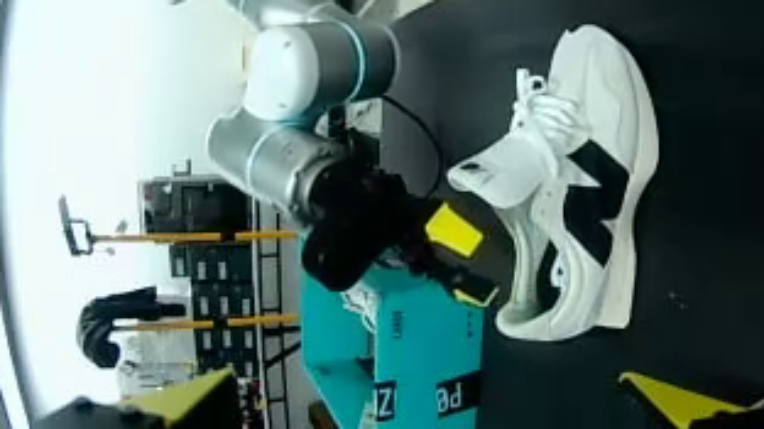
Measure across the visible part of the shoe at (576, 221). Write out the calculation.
Real size ≈ 25.2 cm
Endpoints: (526, 71), (612, 327)
Size in pixels = √((612 - 526)² + (327 - 71)²) = 270 px
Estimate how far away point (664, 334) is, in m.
0.414
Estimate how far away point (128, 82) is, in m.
2.860
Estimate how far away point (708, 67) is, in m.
0.365
